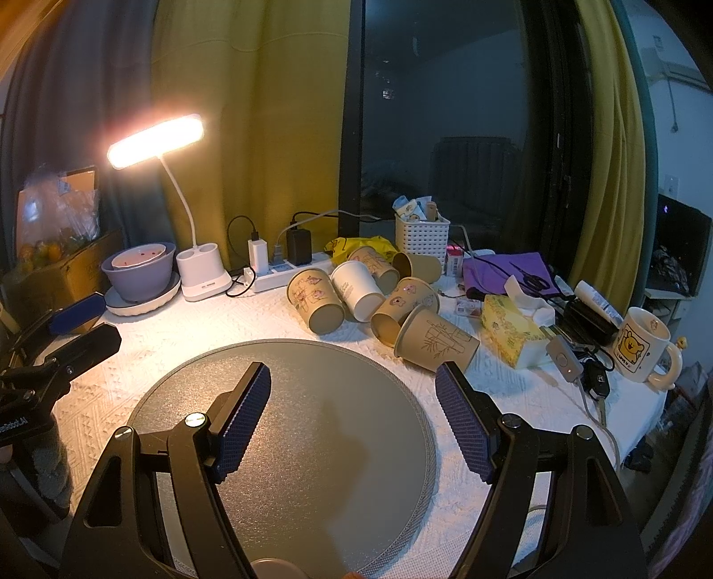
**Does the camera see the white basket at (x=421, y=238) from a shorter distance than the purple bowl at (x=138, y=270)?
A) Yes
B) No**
B)

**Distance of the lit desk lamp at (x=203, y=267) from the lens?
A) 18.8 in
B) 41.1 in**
A)

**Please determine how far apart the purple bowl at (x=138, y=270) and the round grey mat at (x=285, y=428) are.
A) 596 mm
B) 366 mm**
B)

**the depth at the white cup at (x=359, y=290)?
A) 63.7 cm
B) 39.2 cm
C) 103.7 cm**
B)

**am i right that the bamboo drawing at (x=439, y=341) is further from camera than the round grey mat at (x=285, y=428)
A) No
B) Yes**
B)

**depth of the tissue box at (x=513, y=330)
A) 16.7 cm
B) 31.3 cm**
B)

